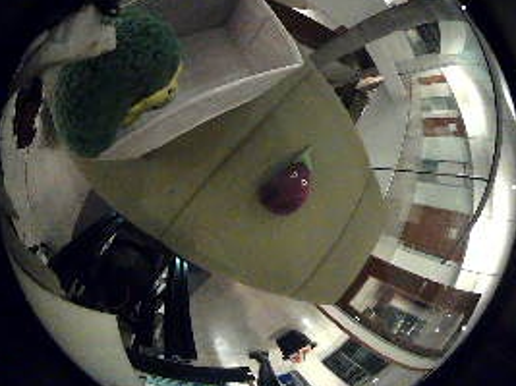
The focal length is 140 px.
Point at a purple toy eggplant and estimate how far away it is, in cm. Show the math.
Location: (285, 193)
Opposite edges: (267, 207), (311, 171)
Apparent size = √((311 − 267)² + (207 − 171)²) = 57 px
Physical size ≈ 13.3 cm
Depth = focal length × physical size ÷ apparent size = 140 × 13.3 ÷ 57 = 32.7 cm
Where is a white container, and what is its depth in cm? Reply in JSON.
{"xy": [238, 49], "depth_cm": 28.7}
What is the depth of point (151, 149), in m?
0.251
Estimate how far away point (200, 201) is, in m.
0.318
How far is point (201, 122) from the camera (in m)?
0.294
